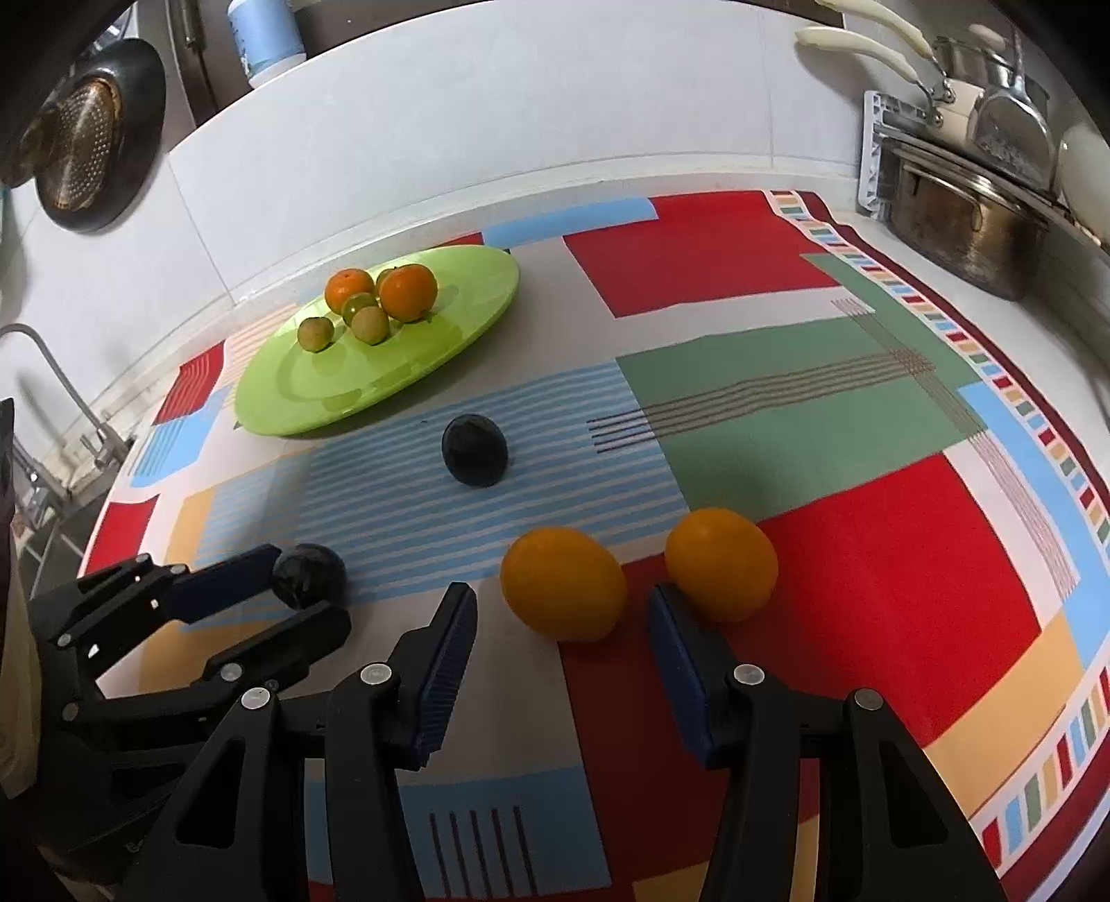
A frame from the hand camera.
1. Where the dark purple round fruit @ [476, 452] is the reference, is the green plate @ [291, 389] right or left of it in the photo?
Left
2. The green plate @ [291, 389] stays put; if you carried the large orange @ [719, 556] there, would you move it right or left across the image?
Left
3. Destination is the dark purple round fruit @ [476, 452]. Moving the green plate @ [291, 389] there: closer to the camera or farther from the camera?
Closer
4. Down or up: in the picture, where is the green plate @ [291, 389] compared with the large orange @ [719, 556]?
Up
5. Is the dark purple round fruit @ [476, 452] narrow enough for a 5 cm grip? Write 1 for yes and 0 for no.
1
